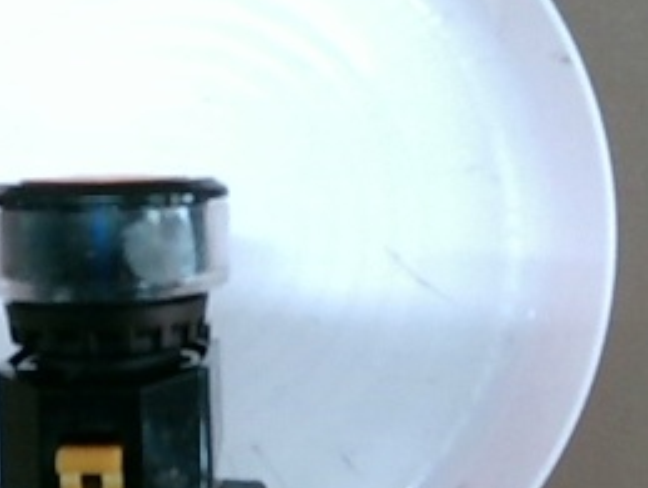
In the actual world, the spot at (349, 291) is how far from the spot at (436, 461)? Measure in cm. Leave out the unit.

4.2

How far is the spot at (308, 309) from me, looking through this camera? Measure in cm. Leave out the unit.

21.5

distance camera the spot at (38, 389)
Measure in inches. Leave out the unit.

4.8

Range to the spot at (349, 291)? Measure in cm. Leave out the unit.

21.6

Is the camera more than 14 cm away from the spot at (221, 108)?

Yes

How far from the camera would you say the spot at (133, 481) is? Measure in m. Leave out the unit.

0.124

